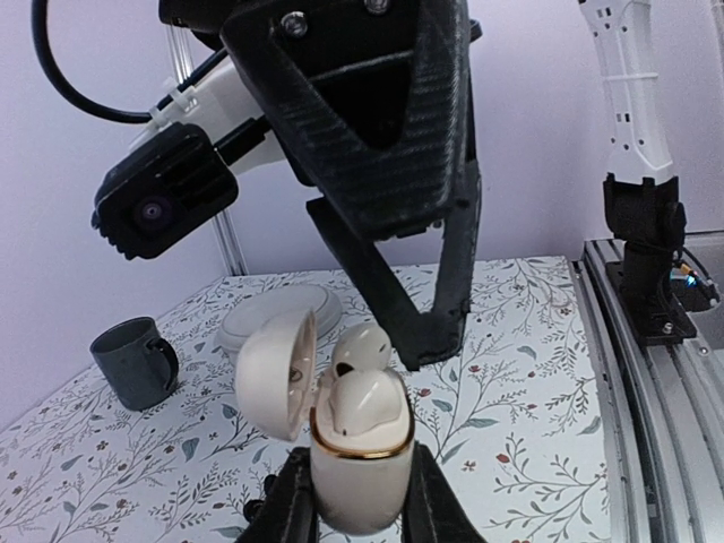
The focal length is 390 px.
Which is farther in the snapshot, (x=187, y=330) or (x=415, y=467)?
(x=187, y=330)

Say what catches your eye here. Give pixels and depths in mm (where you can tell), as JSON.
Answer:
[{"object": "metal rail", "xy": [634, 375], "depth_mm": 281}, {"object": "dark grey mug", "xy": [137, 360], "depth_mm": 373}, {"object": "white dish", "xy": [276, 310]}, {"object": "white charging case", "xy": [360, 470], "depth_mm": 65}]

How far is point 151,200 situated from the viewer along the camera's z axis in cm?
12.5

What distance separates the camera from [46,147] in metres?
0.47

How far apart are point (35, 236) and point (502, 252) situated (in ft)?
2.58

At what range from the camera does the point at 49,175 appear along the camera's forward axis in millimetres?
482

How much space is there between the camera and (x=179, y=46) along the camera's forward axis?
0.70 meters

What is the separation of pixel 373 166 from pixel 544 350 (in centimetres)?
35.8

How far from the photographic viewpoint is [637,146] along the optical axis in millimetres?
291

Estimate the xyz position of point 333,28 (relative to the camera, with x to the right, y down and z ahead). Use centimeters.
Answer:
(-0.6, -5.8, 8.2)

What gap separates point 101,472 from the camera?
29.2 cm

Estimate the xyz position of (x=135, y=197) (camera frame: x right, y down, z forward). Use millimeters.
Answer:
(-80, -25, 121)

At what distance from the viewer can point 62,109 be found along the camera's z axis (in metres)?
0.49

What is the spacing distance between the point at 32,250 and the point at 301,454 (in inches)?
24.78

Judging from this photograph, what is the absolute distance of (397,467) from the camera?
68mm

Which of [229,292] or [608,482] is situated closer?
[608,482]

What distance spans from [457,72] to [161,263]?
759 millimetres

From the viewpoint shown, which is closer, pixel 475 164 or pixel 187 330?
pixel 475 164
